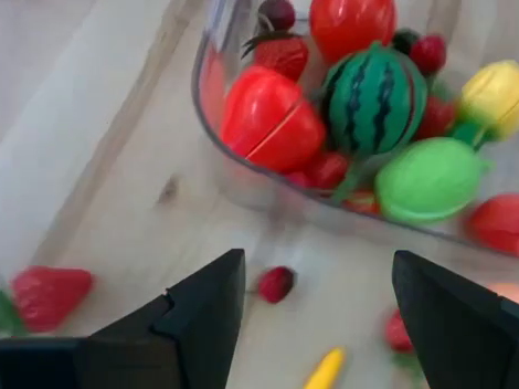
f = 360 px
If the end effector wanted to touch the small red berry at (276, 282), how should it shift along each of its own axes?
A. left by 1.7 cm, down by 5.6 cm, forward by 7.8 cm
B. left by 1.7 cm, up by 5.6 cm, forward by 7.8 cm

A. left by 1.7 cm, down by 5.6 cm, forward by 7.8 cm

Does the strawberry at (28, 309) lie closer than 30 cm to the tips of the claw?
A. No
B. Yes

B. Yes

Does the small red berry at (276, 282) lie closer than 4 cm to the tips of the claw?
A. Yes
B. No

B. No

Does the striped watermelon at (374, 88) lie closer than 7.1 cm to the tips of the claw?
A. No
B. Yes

A. No

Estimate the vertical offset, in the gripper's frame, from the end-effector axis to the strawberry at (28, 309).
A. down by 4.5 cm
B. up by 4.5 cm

A. down by 4.5 cm

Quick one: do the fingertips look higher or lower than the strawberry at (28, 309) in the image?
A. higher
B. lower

A. higher

